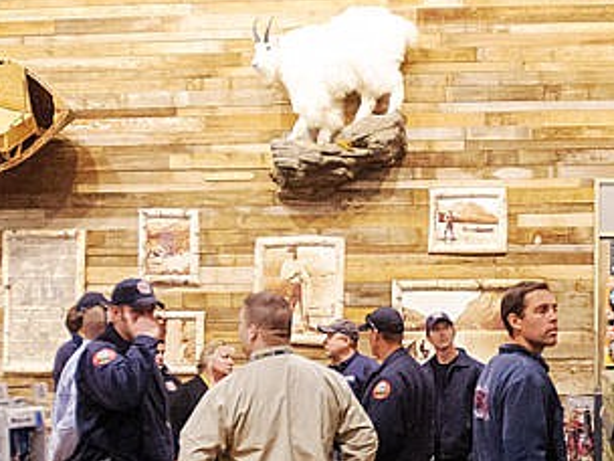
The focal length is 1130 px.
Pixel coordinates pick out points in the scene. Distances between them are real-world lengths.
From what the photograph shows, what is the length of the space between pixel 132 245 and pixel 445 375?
360 centimetres

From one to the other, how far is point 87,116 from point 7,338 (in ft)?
6.07

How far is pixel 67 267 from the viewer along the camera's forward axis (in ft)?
30.0

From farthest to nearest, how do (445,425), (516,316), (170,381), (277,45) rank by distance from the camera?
(277,45) → (170,381) → (445,425) → (516,316)

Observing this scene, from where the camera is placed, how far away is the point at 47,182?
30.6 ft

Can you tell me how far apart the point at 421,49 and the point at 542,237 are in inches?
66.9

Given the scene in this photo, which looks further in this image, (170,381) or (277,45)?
(277,45)

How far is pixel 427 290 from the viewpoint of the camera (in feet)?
27.6

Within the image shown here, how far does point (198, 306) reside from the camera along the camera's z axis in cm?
891

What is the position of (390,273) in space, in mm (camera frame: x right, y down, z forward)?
(637, 329, 8572)

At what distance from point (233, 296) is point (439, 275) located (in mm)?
1615

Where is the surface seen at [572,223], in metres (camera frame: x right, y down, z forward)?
(1.98, -0.06, 8.31)

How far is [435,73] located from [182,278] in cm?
250

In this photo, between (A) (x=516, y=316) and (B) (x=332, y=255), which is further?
(B) (x=332, y=255)

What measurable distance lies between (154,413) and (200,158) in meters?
4.66

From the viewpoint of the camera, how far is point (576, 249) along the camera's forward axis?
27.2 ft

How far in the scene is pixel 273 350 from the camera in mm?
4386

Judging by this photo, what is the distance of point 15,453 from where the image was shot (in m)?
3.06

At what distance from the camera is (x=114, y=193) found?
919 cm

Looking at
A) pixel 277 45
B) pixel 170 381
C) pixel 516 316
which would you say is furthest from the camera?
pixel 277 45

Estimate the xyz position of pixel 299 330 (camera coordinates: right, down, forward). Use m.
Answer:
(-0.05, 0.76, 8.64)

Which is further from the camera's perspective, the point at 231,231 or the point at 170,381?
the point at 231,231

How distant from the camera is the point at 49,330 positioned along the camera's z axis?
9082mm
